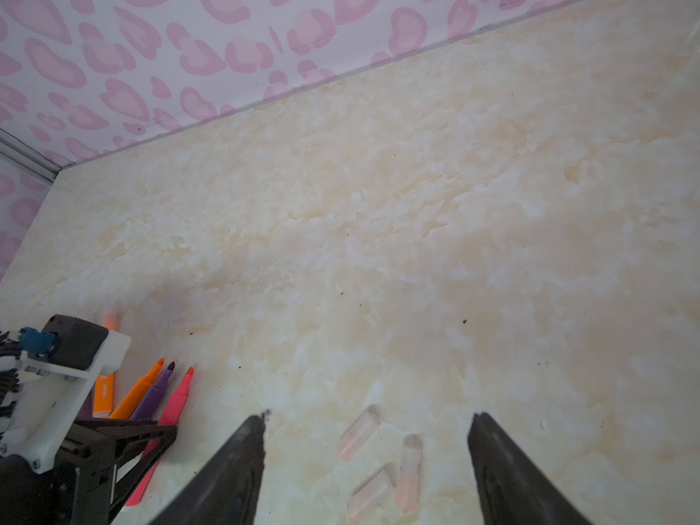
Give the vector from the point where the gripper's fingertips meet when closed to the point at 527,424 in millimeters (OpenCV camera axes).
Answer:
(128, 62, 117)

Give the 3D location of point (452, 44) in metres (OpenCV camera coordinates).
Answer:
(0.144, -0.285, 0.403)

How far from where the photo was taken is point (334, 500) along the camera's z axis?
0.234 metres

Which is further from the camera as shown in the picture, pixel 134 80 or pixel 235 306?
pixel 134 80

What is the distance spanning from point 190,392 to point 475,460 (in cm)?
32.0

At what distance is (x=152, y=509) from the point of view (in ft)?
0.926

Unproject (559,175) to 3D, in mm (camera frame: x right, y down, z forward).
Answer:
(206, -80, 277)

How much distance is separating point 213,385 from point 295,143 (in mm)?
309

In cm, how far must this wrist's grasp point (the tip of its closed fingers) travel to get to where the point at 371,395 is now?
17.3

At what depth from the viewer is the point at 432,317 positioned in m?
0.265

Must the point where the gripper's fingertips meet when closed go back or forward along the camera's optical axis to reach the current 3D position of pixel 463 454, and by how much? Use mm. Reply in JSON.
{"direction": "forward", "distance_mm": 123}

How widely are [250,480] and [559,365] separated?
23.3 centimetres

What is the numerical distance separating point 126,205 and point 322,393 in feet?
1.514

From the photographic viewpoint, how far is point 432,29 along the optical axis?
428mm

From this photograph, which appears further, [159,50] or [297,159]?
[159,50]

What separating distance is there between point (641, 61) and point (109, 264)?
0.713m

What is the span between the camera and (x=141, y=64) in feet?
1.600

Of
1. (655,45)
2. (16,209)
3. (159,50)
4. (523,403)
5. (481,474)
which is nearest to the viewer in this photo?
(481,474)

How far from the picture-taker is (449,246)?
0.287 metres

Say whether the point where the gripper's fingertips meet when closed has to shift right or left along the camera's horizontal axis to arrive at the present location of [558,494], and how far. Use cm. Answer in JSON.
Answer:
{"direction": "right", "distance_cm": 4.1}

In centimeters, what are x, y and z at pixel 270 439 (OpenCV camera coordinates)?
(-7.2, 15.1, 27.1)

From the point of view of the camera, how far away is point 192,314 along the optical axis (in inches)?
14.22

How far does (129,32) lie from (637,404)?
2.336 feet

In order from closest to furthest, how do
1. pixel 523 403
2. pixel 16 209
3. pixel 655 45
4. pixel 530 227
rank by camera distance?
pixel 523 403 → pixel 530 227 → pixel 655 45 → pixel 16 209

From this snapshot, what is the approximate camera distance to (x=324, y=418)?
262 mm

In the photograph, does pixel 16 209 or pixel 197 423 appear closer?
pixel 197 423

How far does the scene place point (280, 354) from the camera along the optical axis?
302 millimetres
